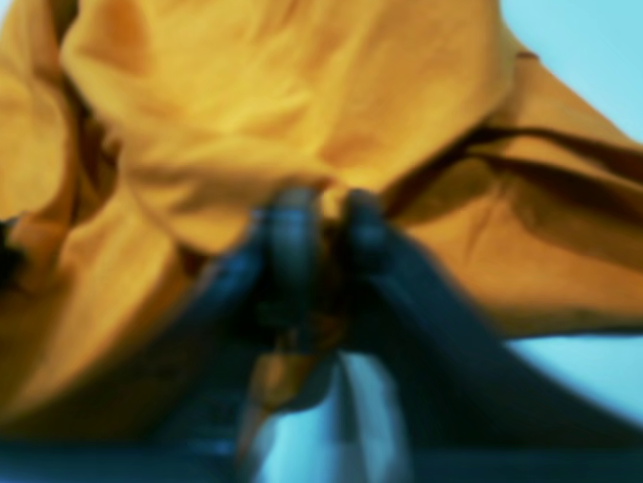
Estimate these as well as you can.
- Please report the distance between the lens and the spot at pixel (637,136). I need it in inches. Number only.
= 5.4
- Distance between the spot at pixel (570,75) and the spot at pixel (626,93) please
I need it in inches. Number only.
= 0.8
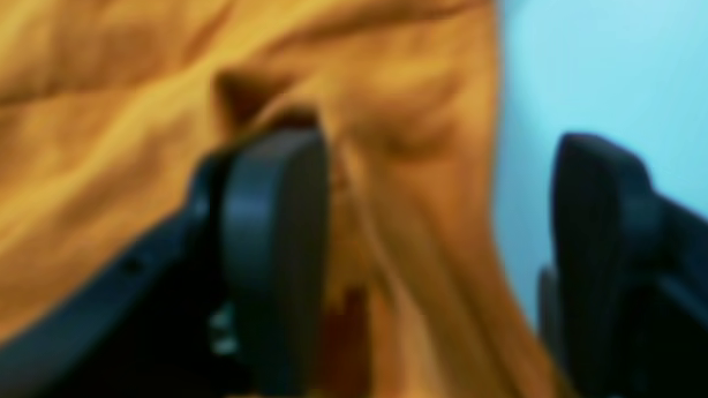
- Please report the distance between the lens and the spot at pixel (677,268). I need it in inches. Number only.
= 2.9
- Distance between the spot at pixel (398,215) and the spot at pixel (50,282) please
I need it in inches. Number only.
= 3.8
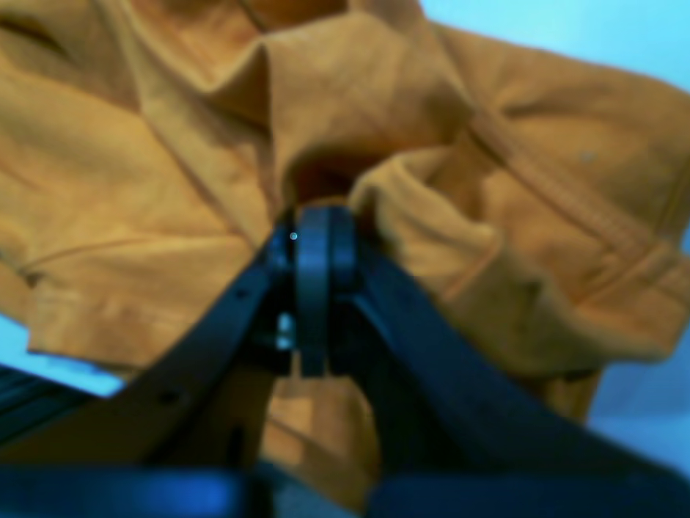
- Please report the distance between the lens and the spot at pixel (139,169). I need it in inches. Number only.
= 5.7
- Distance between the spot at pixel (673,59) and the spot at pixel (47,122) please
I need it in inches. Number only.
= 8.5
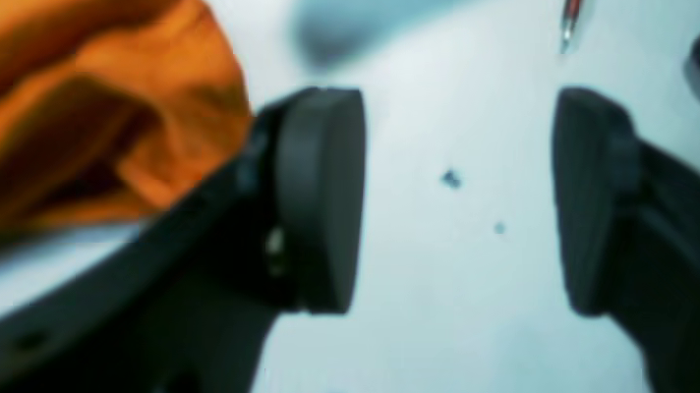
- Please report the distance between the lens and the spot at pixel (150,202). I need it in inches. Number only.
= 8.7
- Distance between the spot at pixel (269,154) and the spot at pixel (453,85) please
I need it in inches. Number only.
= 6.8
